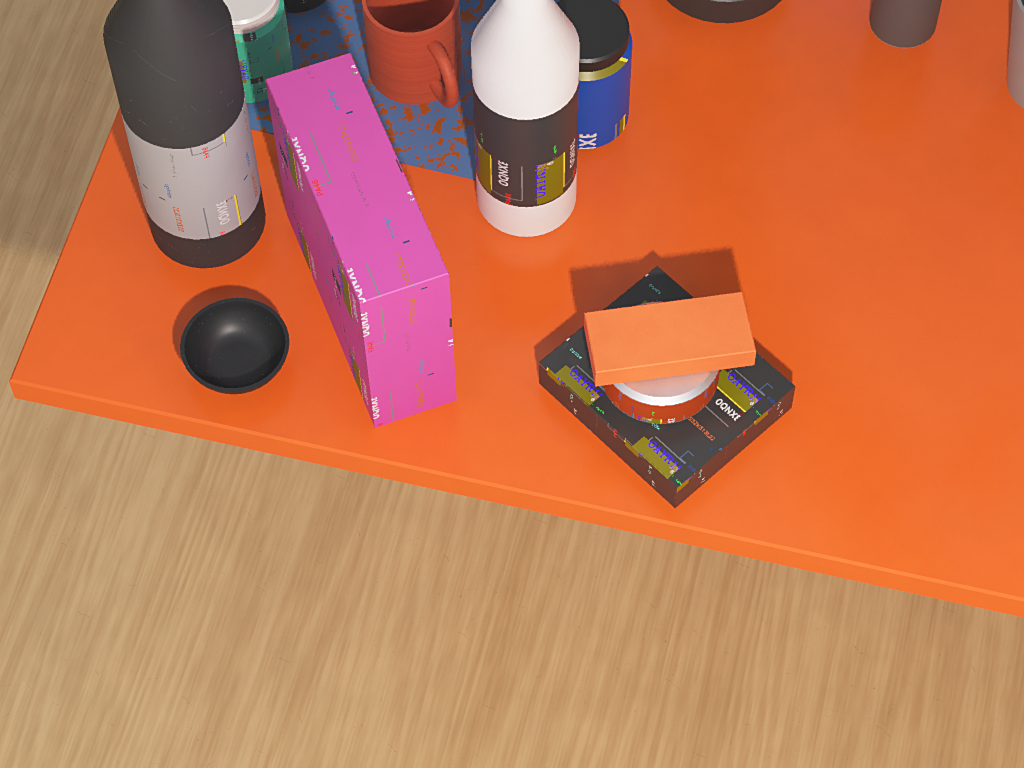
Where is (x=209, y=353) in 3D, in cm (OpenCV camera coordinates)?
(-22.2, -2.2, 180.7)

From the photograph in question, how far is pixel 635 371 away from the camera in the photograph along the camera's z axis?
5.599ft

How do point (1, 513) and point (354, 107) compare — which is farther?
point (1, 513)

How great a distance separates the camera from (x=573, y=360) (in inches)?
69.62

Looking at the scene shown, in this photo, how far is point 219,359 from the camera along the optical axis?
5.926 ft

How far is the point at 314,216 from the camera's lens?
67.36 inches

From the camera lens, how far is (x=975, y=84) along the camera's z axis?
75.91 inches

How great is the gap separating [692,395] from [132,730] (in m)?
0.86

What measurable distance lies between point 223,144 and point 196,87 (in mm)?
77

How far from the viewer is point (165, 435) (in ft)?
8.22

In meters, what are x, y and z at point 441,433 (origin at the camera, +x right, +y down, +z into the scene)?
(-0.051, 0.036, 1.778)

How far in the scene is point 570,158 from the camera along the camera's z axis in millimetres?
1802

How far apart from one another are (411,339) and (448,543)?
0.77 m

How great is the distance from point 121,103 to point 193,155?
6.2cm

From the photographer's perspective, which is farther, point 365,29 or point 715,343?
point 365,29

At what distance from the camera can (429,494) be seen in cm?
246.8

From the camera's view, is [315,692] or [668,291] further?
[315,692]
